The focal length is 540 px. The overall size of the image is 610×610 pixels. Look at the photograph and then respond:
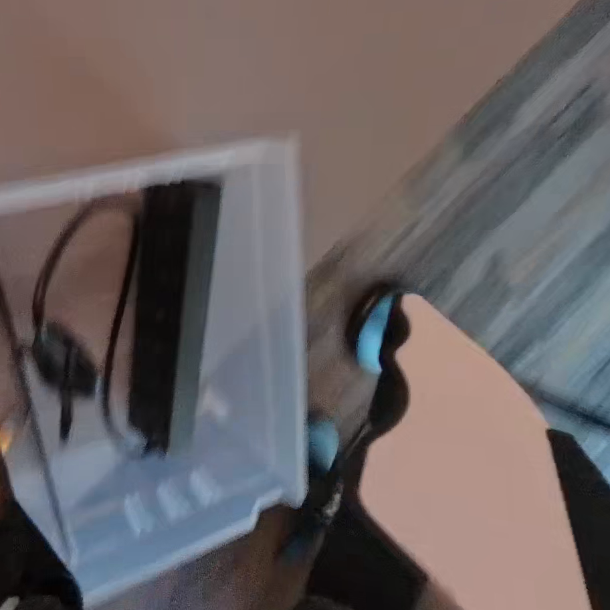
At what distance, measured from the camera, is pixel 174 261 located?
30.3 centimetres

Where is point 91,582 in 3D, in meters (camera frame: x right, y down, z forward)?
(-0.115, 0.149, 0.265)

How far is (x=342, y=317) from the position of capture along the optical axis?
148.5 cm

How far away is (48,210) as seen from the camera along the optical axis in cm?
28.7

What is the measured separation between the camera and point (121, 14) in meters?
0.285

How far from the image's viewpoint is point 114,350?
1.085 feet

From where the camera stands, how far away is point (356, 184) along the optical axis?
0.426 metres

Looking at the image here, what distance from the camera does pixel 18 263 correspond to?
0.284 meters

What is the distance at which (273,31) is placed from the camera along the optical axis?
346mm

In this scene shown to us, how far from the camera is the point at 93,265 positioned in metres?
0.313
